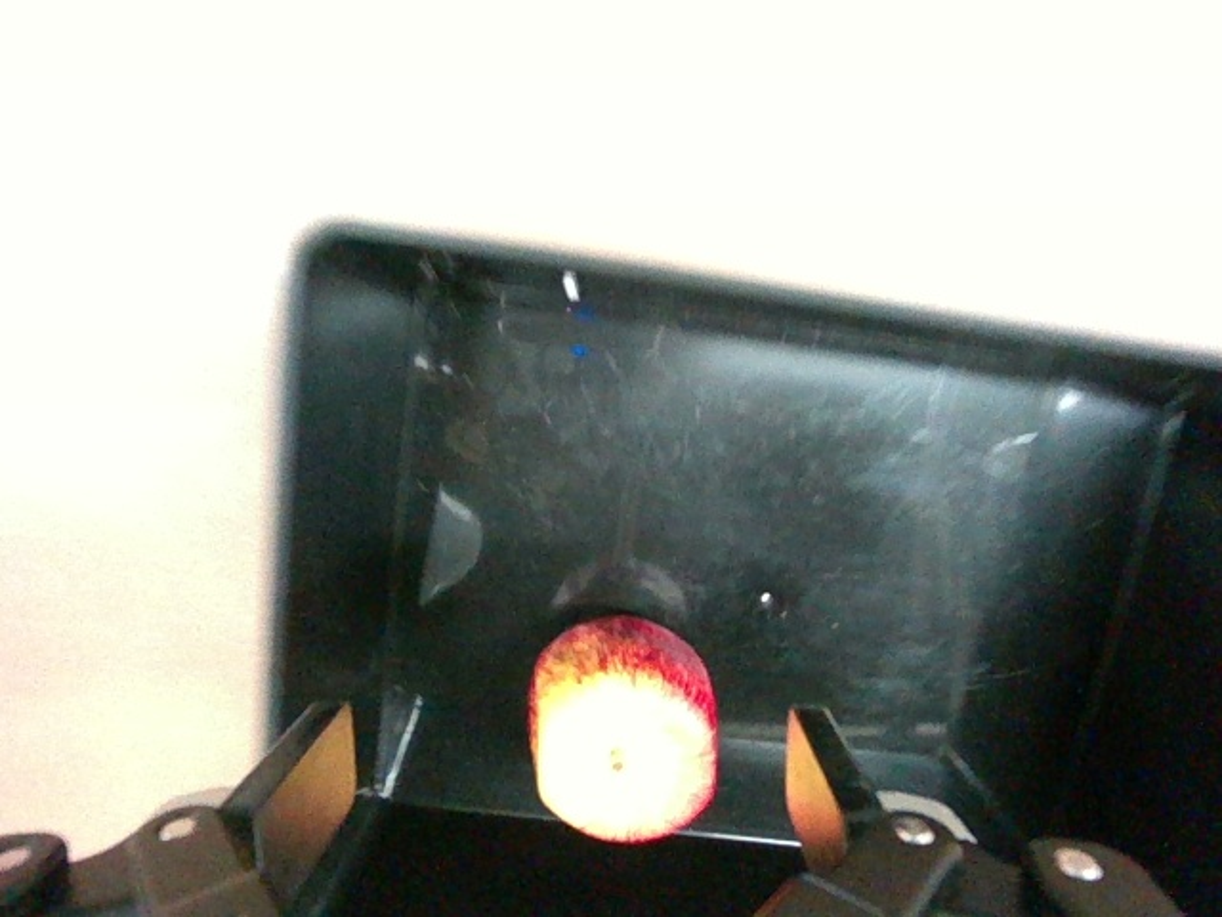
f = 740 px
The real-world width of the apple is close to 6.4 cm.
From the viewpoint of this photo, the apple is 24.0 cm away.
